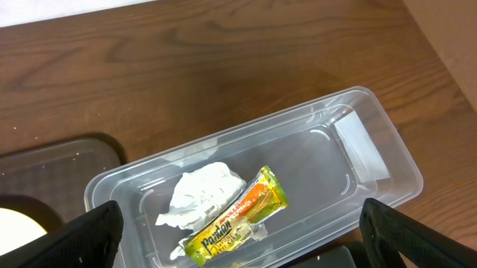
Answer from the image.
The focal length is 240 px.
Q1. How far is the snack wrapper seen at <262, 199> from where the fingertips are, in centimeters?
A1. 19

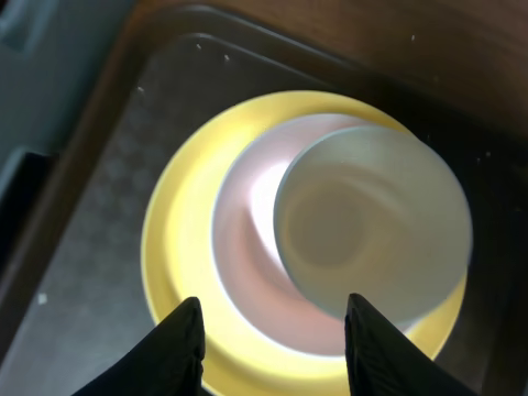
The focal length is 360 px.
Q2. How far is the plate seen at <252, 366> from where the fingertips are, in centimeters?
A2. 13

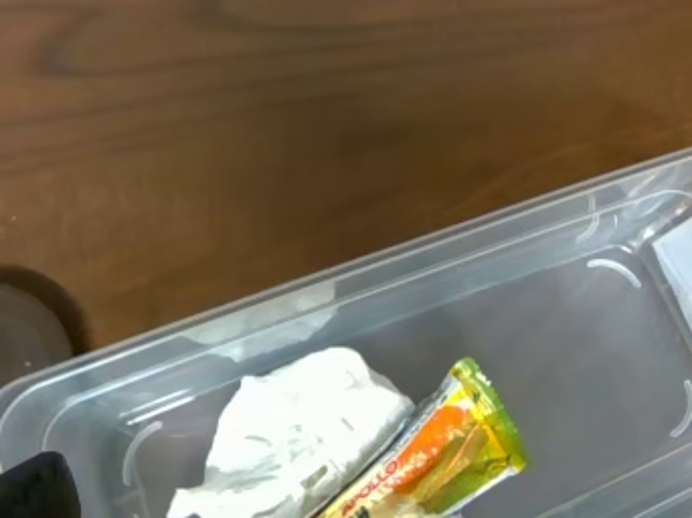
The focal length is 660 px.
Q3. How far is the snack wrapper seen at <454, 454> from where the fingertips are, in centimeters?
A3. 19

